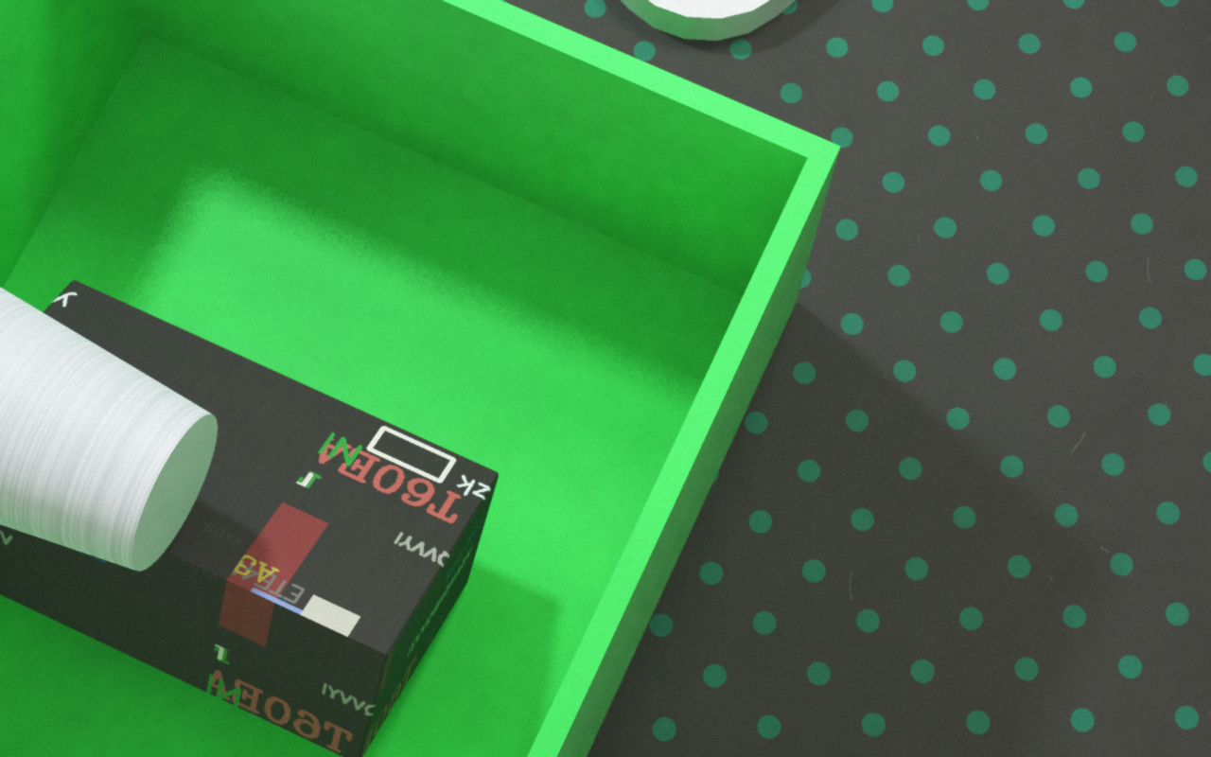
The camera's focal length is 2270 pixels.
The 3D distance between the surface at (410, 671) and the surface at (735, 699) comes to 13.0cm.
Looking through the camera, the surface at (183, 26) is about 91.3cm away.
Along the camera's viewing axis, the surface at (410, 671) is 83.1cm out.
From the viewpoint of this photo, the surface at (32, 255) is 91.7cm away.
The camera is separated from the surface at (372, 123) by 92.0cm.
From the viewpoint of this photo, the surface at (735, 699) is 87.3cm away.
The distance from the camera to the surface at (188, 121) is 93.3cm.
